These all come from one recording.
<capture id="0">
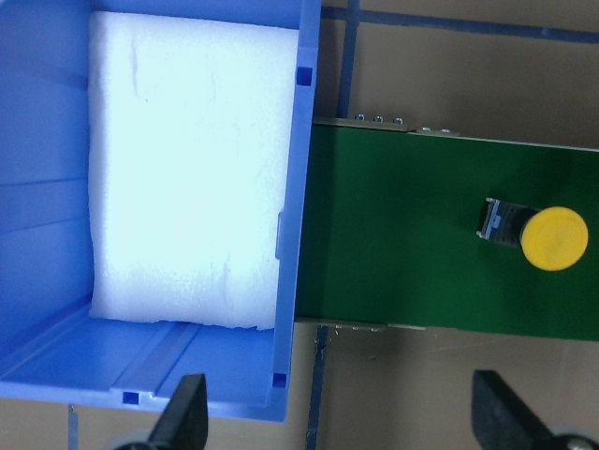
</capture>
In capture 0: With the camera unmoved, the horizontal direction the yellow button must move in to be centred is left.
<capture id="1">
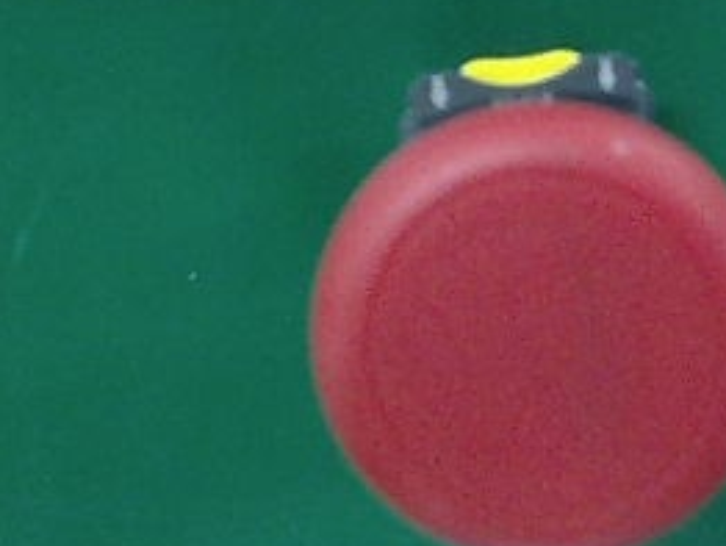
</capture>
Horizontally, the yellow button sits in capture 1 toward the right.
